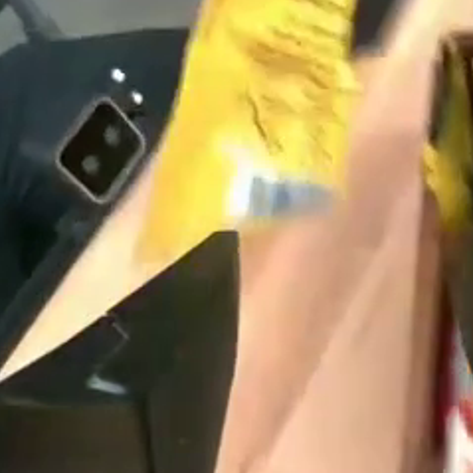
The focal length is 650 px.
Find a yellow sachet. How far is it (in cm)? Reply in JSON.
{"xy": [250, 163], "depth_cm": 11.9}
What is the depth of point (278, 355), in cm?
27.1
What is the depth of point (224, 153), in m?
0.117
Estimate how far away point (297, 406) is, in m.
0.256
